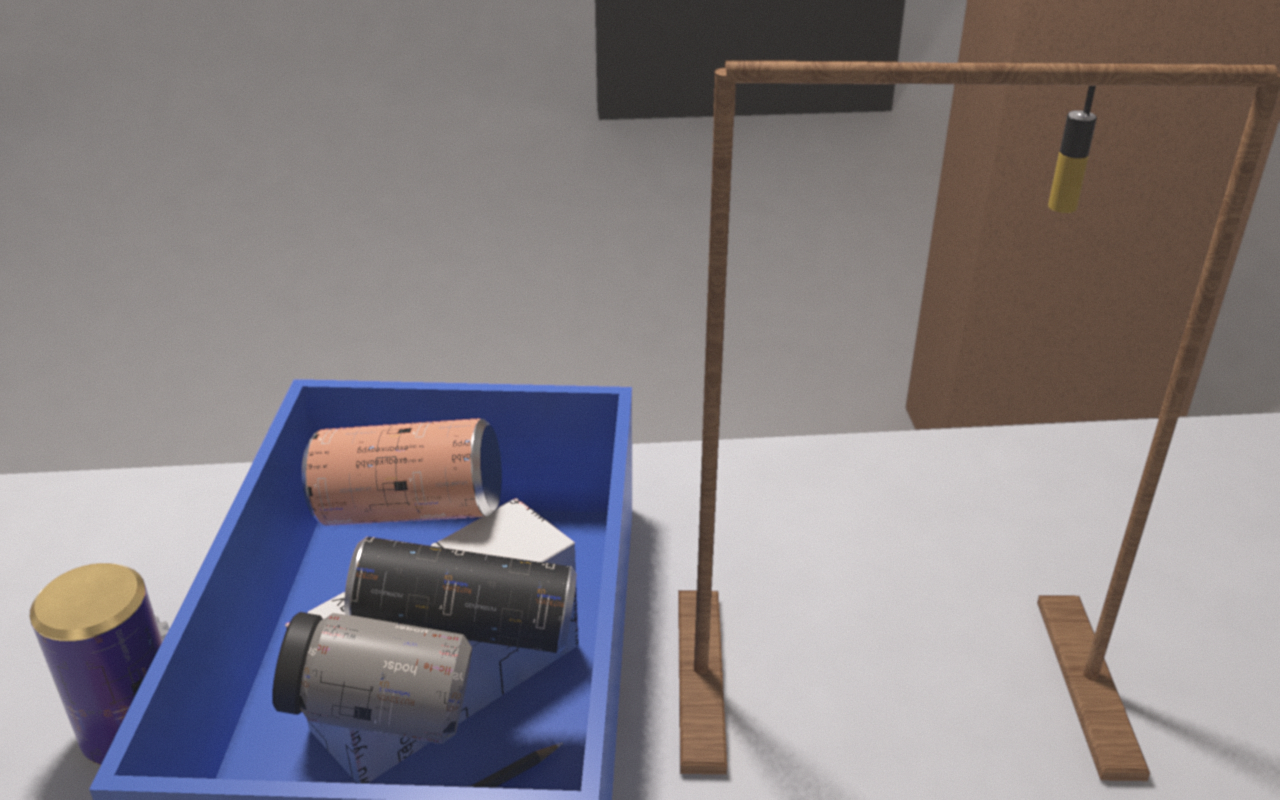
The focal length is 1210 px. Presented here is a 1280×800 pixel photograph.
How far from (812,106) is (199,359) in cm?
199.6

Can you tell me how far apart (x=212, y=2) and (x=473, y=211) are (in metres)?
2.176

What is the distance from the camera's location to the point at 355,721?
0.658m

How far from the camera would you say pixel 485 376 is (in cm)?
248.2

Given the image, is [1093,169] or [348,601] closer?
[348,601]

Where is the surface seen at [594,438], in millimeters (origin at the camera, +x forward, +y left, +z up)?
(941, 35, -30)

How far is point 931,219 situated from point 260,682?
2.546m

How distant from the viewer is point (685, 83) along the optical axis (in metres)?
3.587

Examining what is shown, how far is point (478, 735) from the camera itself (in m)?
0.795

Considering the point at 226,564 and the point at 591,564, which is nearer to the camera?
the point at 226,564

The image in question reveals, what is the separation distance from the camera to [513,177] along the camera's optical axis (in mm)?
3292

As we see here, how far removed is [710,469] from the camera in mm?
728

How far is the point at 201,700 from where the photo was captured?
741 mm

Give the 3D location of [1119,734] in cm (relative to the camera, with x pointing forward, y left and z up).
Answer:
(78.5, -31.0, -21.7)

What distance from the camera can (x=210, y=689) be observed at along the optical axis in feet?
2.476

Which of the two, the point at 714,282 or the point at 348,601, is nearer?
the point at 714,282

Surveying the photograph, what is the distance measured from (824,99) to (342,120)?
1.447 m
